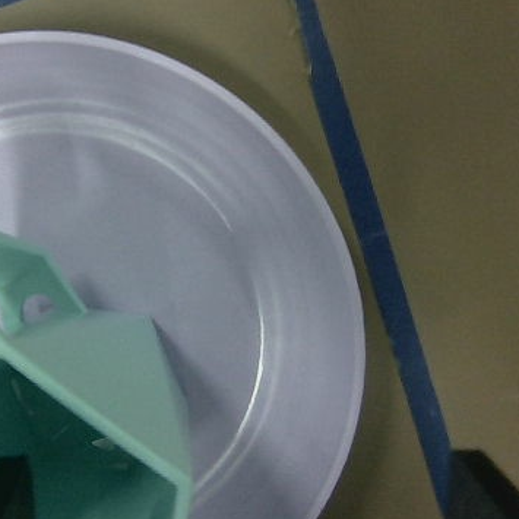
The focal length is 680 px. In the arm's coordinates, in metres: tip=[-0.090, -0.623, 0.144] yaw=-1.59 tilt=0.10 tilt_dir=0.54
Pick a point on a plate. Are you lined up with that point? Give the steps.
Plate: pixel (85, 145)
Spot straight below the gripper: (231, 371)
Offset right in the image: about -0.053 m
Offset up in the image: about 0.085 m
Image right, in the arm's axes = (cos(yaw), sin(yaw)) = (cos(-1.59), sin(-1.59)) = (-0.019, -1.000)
Image up, in the arm's axes = (-sin(yaw), cos(yaw)) = (1.000, -0.019)
Move = offset right * image right + offset up * image up = -0.053 * (-0.019, -1.000) + 0.085 * (1.000, -0.019) = (0.086, 0.051) m
New position = tip + move = (-0.090, -0.623) + (0.086, 0.051) = (-0.004, -0.572) m
Distance to move = sqrt(0.086^2 + 0.051^2) = 0.100 m
Lined up (within 0.02 m)? 0.100 >= 0.02, so no
